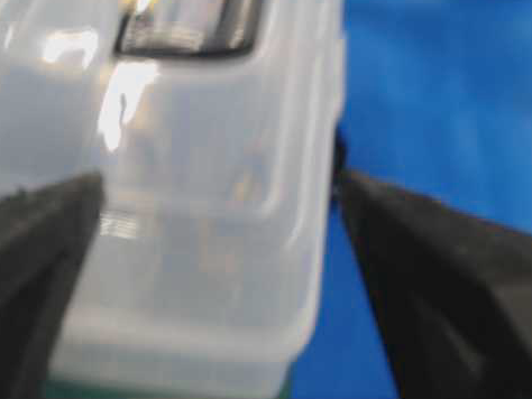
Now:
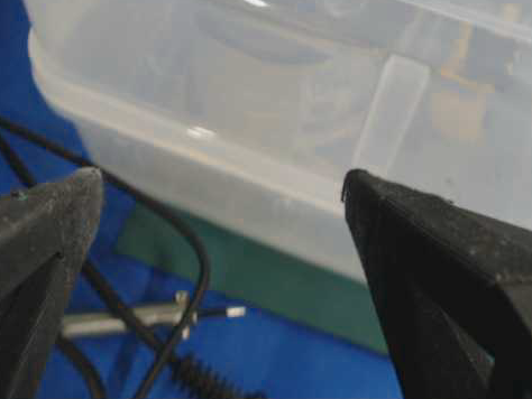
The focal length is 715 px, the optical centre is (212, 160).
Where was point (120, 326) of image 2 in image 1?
out of view
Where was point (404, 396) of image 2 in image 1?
on the gripper
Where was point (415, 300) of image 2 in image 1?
on the gripper
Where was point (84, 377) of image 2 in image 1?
out of view
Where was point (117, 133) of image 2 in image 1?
out of view
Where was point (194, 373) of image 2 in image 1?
out of view
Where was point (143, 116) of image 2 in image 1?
out of view
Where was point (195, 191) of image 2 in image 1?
hidden
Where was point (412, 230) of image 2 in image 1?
on the gripper
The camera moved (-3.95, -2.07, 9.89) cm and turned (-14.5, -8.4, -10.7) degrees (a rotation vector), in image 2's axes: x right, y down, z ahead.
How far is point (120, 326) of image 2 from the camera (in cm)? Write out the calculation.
In image 1: out of view, so can't triangulate
Estimated depth ≈ 25.6 cm
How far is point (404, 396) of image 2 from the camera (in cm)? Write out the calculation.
In image 1: it moves with the camera, so can't triangulate
Estimated depth ≈ 12.8 cm
